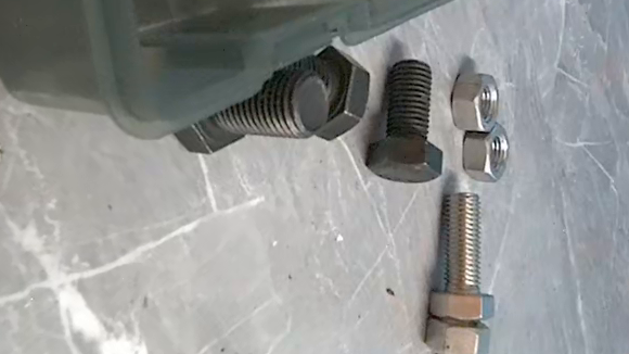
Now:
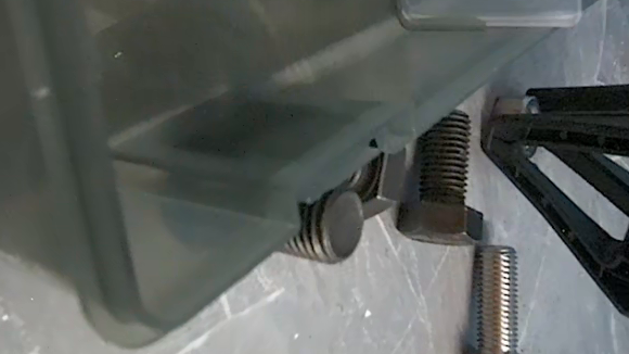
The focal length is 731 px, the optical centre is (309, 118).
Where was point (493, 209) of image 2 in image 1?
[457, 165]
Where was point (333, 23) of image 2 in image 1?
out of view
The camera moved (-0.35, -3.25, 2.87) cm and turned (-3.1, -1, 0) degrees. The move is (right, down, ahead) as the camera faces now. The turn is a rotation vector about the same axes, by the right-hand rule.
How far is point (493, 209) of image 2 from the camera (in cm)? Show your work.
In image 1: (457, 165)
Lens distortion: small, but non-square pixels can throw off triangulation
Depth ~ 30.4 cm
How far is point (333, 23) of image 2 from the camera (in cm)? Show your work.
In image 1: out of view, so can't triangulate
Depth ~ 20.2 cm
